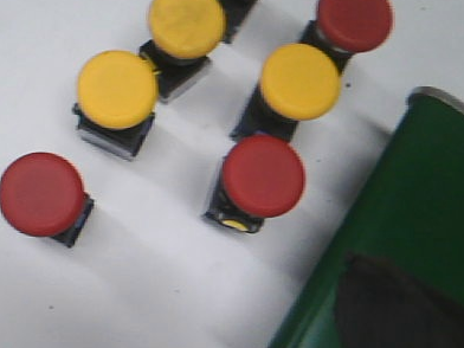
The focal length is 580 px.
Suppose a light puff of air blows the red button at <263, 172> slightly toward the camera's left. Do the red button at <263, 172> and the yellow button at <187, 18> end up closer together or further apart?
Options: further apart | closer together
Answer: closer together
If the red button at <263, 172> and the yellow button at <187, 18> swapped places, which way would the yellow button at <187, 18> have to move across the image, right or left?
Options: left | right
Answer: right
